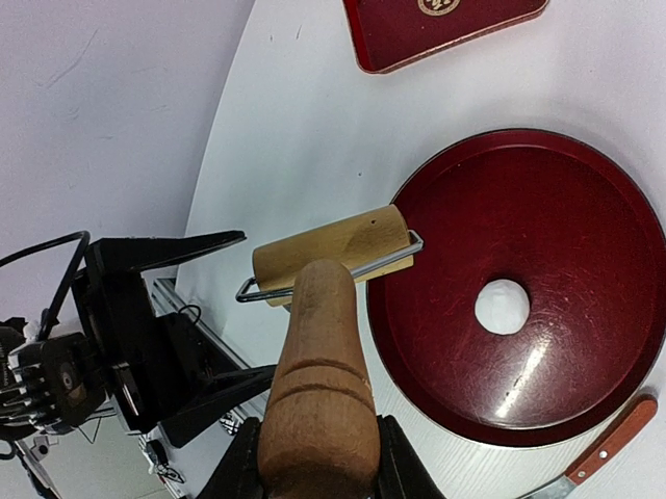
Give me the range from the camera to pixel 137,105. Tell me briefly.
Looks like 507 mm.
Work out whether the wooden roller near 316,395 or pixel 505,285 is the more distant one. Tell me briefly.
Probably pixel 505,285.
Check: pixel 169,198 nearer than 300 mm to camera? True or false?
false
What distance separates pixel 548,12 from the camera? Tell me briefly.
Approximately 266 mm.
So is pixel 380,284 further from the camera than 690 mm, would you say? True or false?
false
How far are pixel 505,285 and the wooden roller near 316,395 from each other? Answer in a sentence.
I'd say 264 mm.
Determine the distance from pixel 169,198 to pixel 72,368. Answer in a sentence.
They're about 559 mm apart.
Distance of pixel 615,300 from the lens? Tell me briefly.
244 mm from the camera.
